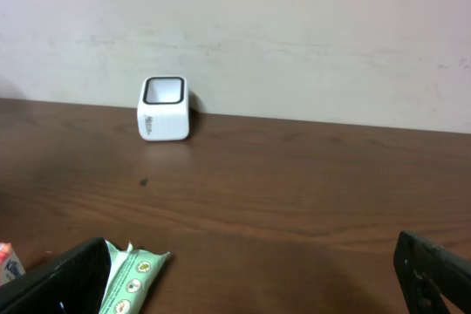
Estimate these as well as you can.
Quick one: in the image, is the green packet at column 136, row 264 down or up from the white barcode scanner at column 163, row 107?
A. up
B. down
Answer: B
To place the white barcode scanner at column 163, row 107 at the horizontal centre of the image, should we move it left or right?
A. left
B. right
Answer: B
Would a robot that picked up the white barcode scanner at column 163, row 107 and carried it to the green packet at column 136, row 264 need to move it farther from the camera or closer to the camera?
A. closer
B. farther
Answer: A
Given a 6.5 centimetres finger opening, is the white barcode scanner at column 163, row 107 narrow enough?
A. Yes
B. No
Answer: B
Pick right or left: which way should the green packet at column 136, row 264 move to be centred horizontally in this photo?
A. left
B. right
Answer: B
